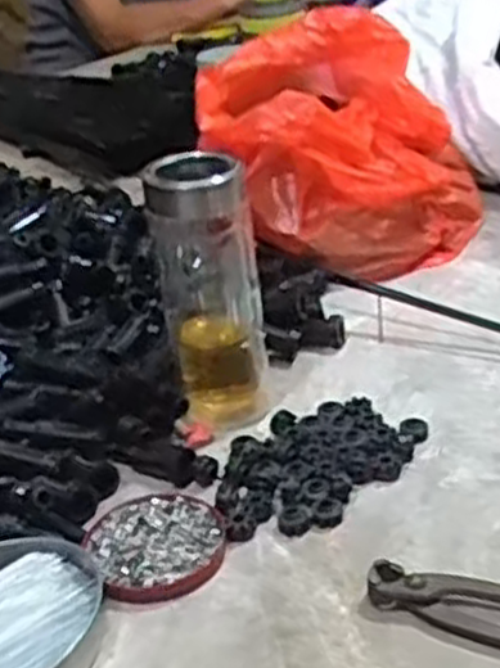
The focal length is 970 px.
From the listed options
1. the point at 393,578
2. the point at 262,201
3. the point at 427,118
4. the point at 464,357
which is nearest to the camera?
the point at 393,578

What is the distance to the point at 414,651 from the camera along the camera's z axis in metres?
0.471

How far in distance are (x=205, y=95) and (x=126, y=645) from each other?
1.794ft

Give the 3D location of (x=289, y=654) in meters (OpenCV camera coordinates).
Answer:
(0.020, 0.163, 0.478)

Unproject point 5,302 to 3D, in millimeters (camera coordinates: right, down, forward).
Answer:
(-187, -23, 759)

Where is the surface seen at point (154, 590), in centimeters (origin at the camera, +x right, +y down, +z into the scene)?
(-5.3, 14.1, 52.4)

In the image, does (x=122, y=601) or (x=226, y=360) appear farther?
(x=226, y=360)

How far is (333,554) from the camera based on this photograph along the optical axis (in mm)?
541

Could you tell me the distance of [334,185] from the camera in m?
0.808

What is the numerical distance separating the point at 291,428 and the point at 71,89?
0.804 metres

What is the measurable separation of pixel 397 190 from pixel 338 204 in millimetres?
51

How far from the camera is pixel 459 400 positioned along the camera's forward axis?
0.662 meters

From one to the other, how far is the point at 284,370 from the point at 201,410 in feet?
0.265

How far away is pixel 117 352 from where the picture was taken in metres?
0.696

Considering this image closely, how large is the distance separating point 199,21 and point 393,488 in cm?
110.5

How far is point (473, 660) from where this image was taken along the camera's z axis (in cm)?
46.0

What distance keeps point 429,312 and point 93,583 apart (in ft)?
1.153

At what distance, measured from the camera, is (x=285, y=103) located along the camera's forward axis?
2.643ft

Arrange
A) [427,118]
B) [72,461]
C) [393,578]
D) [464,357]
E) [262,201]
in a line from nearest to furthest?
[393,578]
[72,461]
[464,357]
[262,201]
[427,118]

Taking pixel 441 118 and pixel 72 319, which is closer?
pixel 72 319

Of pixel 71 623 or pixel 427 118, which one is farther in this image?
pixel 427 118

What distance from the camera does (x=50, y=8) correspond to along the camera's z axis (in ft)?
5.734

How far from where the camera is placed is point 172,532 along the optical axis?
56.3 centimetres
